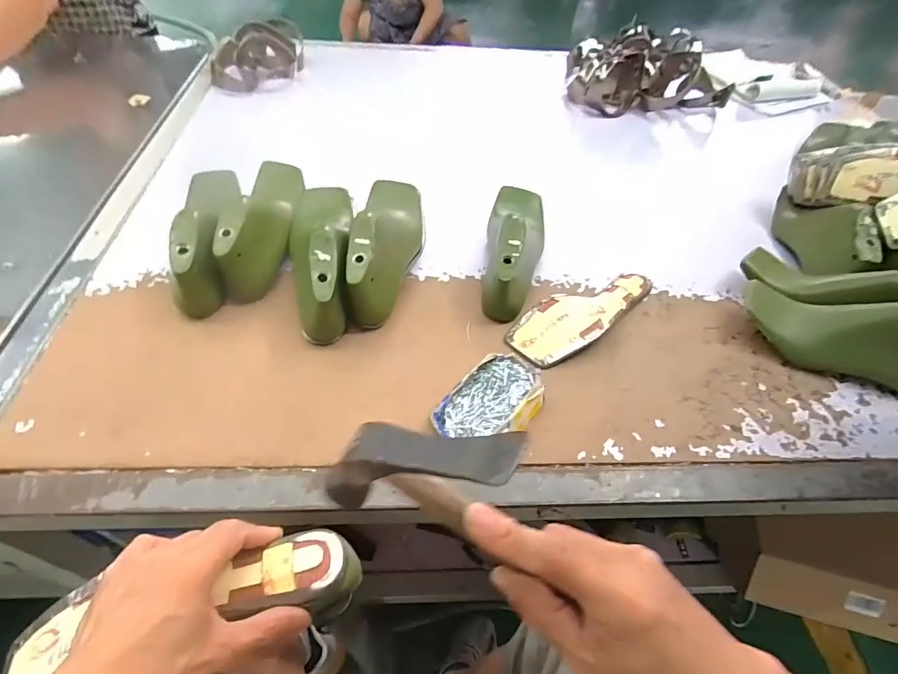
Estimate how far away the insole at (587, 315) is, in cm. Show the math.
Opposite edges: (521, 356), (643, 276)
Physical size ≈ 18.4 cm
Size in pixels = √((643 − 521)² + (356 − 276)²) = 146 px
Focal length ≈ 450 px
Distance = focal length × physical size ÷ size in pixels = 450 × 18.4 ÷ 146 = 56.7 cm
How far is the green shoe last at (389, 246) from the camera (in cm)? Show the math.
Opposite edges: (394, 181), (372, 330)
Physical size ≈ 19.3 cm
Size in pixels = √((394 − 372)² + (330 − 181)²) = 151 px
Distance = focal length × physical size ÷ size in pixels = 450 × 19.3 ÷ 151 = 57.5 cm
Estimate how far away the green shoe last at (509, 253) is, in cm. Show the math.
Opposite edges: (520, 188), (506, 322)
Physical size ≈ 18.0 cm
Size in pixels = √((520 − 506)² + (322 − 188)²) = 135 px
Distance = focal length × physical size ÷ size in pixels = 450 × 18.0 ÷ 135 = 60.0 cm
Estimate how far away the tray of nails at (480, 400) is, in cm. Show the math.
Opposite edges: (435, 408), (540, 408)
Physical size ≈ 11.2 cm
Size in pixels = 540 − 435 = 105 px
Distance = focal length × physical size ÷ size in pixels = 450 × 11.2 ÷ 105 = 48.0 cm
